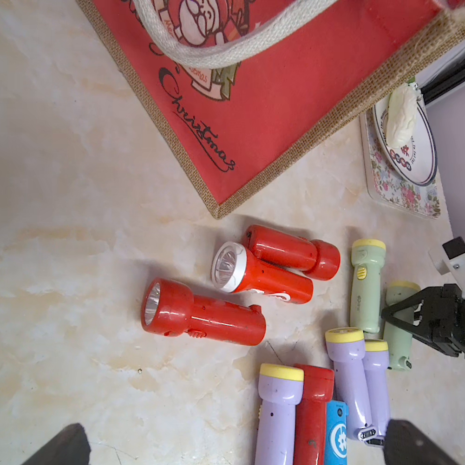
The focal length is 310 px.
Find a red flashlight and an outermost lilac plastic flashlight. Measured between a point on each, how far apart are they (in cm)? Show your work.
Red flashlight: pixel (176, 312), depth ≈ 25.7 cm
Outermost lilac plastic flashlight: pixel (281, 380), depth ≈ 30.8 cm
Gap in the image plane ≈ 11.8 cm
Depth gap = 30.8 − 25.7 = 5.1 cm
Total distance = √(gap in the image plane² + depth gap²) = √(11.8² + 5.1²) = 12.9 cm
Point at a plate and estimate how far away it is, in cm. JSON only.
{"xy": [414, 159], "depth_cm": 61.5}
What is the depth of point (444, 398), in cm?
53.6
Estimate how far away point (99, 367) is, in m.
0.259
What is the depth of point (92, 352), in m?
0.258
